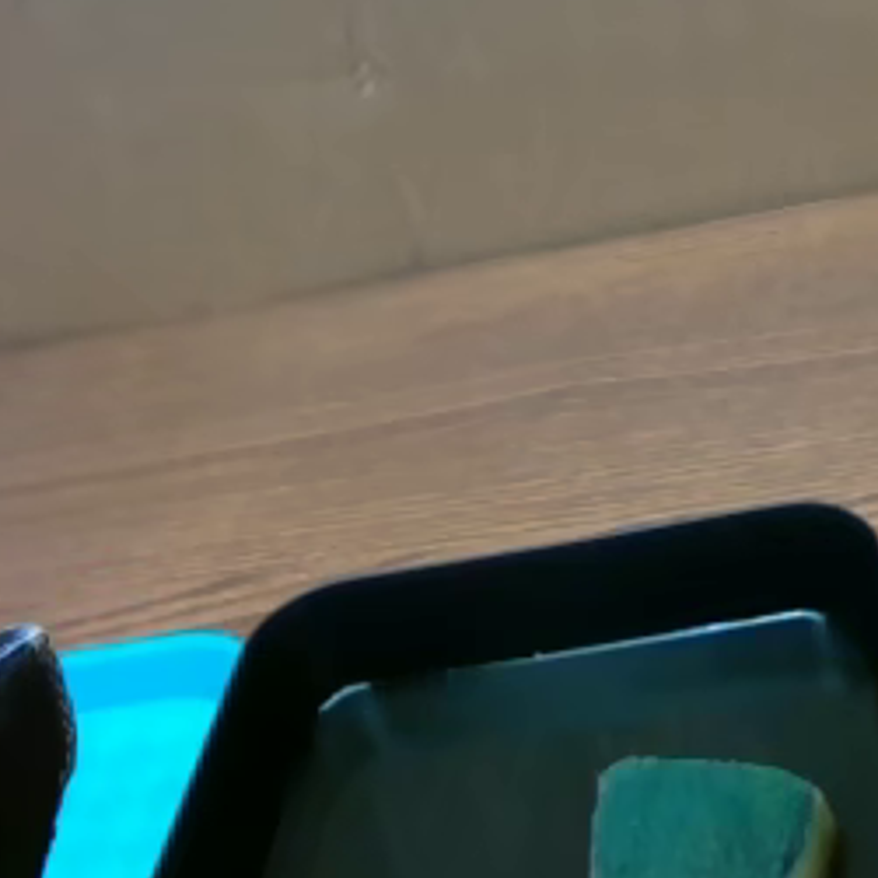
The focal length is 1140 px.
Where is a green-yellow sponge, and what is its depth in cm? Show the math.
Position in the image: (718, 844)
Opposite edges: (592, 832), (837, 832)
Span in the image = 837 - 592 = 245 px
Actual span ≈ 5.6 cm
Distance from the camera = focal length * actual span / span in the image = 1140 * 5.6 / 245 = 26.1 cm
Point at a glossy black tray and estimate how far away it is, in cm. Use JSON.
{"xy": [550, 613], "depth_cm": 34.7}
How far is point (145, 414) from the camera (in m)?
0.575
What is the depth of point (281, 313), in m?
0.651
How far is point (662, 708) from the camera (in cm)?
32.5
